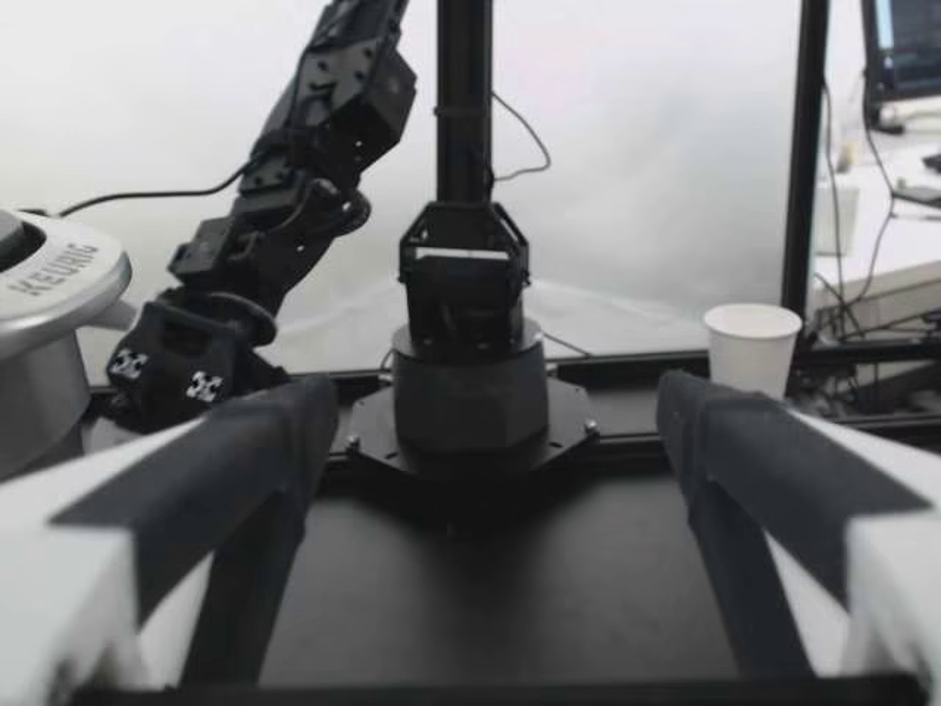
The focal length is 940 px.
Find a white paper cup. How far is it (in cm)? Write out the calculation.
Location: (749, 344)
Edge pixels: (707, 335), (791, 356)
Span in pixels = sqrt((791 - 707)^2 + (356 - 335)^2) = 87 px
Actual span: about 6.7 cm
Depth = focal length * actual span / span in pixels = 940 * 6.7 / 87 = 72.4 cm
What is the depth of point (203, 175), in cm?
92.5
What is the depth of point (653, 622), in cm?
53.4
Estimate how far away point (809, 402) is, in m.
0.793
